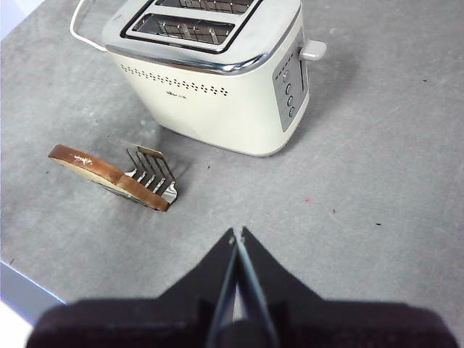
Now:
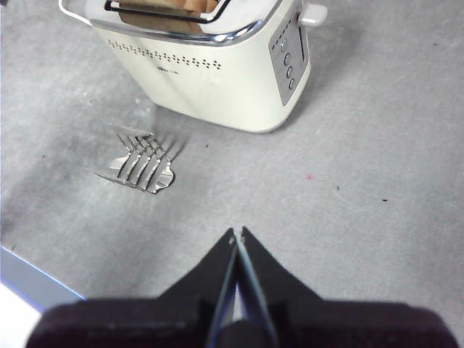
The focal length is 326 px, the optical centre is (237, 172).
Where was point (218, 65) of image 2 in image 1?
[225, 92]
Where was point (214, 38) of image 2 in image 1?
[223, 68]
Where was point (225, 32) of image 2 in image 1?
[233, 62]
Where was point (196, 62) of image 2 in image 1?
[205, 88]
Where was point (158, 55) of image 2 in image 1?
[168, 80]
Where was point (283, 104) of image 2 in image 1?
[283, 130]
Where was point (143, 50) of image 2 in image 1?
[155, 75]
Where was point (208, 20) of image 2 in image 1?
[217, 51]
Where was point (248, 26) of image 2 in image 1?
[254, 58]
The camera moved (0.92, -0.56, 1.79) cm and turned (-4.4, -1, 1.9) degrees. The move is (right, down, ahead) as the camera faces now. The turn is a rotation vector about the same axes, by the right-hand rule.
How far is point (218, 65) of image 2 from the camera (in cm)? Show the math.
Match in image 1: (225, 92)
Lens distortion: small
With the camera's turn undone = (225, 92) rotated by (4.4, 1, -1.9) degrees = (227, 65)
Parallax in x = 227 − 218 = 9 px, too small to triangulate
Estimated depth ≈ 34.2 cm
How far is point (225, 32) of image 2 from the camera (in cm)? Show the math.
Match in image 1: (233, 62)
Lens distortion: small
With the camera's turn undone = (233, 62) rotated by (4.4, 1, -1.9) degrees = (234, 33)
Parallax in x = 234 − 225 = 9 px, too small to triangulate
Estimated depth ≈ 30.8 cm
